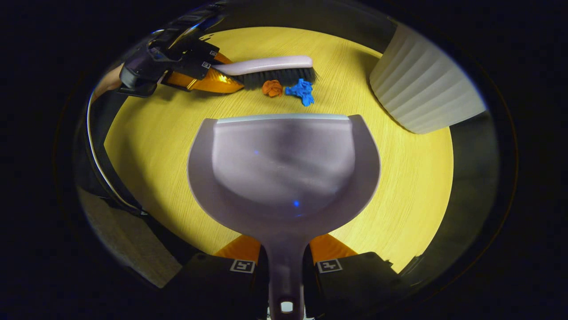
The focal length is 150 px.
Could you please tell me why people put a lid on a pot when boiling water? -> A lid traps heat and steam, so the water boils sooner.
Which object, the orange wad @ x=272, y=88 or the dustpan @ x=284, y=169, has more distance to the camera? -> the orange wad
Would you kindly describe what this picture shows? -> A gripper holds a dustpan over a round wooden surface while another gripper holds a brush near small orange and blue scraps, with a pale ribbed container to the side.
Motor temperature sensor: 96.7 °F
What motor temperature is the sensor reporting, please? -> It reads 96.7 °F.
is the spot at pixel x=353, y=123 further away than 7 cm from cam -> yes
Distance of the spot at pixel x=321, y=150 from the lens? No need to be exact. -> 17 cm
What's the camera depth reading for the spot at pixel x=371, y=151? No need to be exact. -> 14 cm
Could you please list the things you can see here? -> I can see a dustpan, a brush, an orange piece and a blue piece of crumpled material, a ribbed pale container, a wooden surface and parts of robot grippers.
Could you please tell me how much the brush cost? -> I can't tell its price from a photo.
